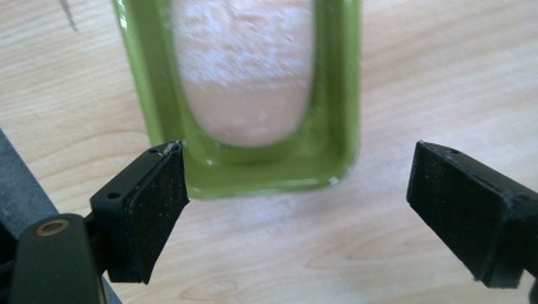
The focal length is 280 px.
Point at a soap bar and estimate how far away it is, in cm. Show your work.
Location: (245, 39)
Endpoints: (179, 73), (312, 73)
Span in pixels = 312 - 179 = 133 px
Physical span: about 5.5 cm
Distance = focal length * physical span / span in pixels = 280 * 5.5 / 133 = 11.6 cm
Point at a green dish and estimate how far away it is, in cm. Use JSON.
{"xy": [305, 162], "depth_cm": 14.2}
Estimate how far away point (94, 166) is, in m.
0.17
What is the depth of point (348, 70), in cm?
11.6
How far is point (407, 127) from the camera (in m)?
0.15
